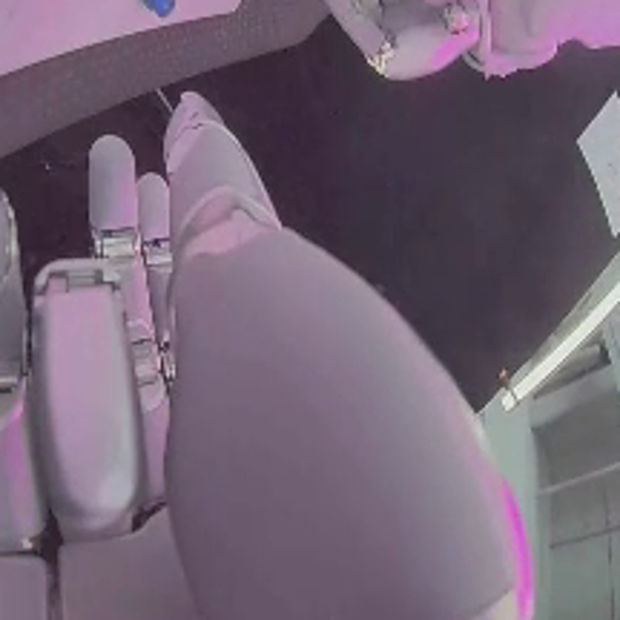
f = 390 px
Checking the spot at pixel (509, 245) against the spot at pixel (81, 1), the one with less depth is the spot at pixel (81, 1).
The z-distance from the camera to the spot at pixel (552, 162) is 0.962 m.
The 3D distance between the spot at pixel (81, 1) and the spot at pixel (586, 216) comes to 1.287 m.
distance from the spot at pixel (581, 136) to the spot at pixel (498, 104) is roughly 0.288 m
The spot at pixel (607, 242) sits 1.028 m from the camera.
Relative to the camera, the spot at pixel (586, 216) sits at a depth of 1.005 m.
